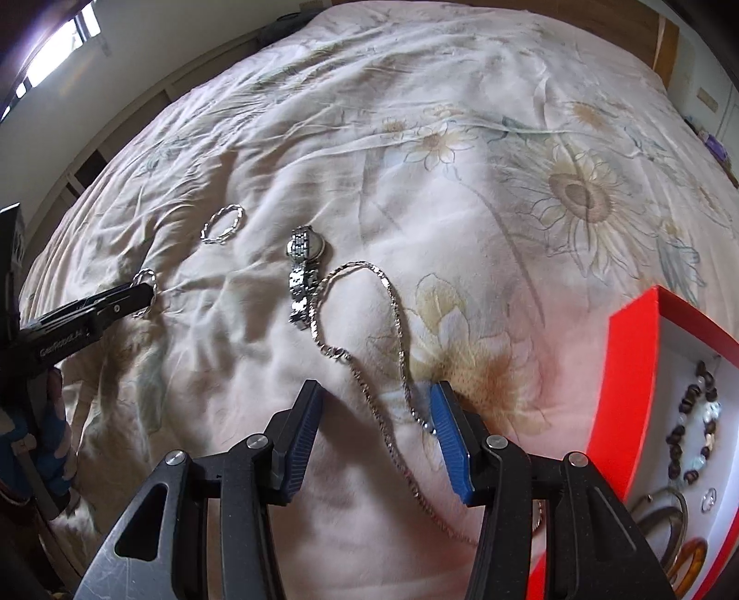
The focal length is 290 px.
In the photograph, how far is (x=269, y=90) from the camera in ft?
0.990

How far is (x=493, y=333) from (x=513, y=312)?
0.051 ft

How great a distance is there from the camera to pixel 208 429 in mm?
126

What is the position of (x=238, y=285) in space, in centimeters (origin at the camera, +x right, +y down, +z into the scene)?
(-8.5, -1.8, 15.9)

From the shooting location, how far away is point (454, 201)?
151 mm

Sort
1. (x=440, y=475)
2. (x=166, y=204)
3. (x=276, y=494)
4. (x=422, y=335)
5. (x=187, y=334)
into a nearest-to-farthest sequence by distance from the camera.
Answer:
1. (x=276, y=494)
2. (x=440, y=475)
3. (x=422, y=335)
4. (x=187, y=334)
5. (x=166, y=204)

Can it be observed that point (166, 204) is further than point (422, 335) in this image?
Yes

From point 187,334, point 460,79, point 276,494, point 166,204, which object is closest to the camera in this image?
point 276,494

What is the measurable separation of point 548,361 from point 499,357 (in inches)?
1.05

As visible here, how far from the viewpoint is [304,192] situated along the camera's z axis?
0.182 metres

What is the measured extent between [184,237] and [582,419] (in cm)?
28.5

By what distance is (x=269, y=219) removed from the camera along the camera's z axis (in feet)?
0.583

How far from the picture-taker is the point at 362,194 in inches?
6.93

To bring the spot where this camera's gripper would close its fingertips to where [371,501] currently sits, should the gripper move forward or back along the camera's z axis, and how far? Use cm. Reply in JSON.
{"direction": "back", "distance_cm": 2.5}

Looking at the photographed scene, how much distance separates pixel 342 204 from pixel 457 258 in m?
0.085

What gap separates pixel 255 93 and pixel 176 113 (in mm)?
345

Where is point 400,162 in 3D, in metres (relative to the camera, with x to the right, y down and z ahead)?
(0.017, -0.108, 0.182)

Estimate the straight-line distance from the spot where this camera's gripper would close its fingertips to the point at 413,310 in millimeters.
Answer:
42

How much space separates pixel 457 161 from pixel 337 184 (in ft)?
0.273

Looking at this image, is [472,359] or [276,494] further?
[472,359]

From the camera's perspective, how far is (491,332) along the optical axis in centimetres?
12.1

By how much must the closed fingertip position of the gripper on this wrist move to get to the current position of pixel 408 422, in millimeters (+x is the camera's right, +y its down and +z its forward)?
(13, 9, -15)

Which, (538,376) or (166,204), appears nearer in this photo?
(538,376)

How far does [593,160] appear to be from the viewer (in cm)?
16.4

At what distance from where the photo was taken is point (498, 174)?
0.500ft

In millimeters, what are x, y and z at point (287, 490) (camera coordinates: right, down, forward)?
(-24, 47, 63)

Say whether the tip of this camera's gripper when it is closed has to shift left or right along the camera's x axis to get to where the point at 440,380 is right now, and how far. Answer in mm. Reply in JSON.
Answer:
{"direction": "right", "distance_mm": 26}
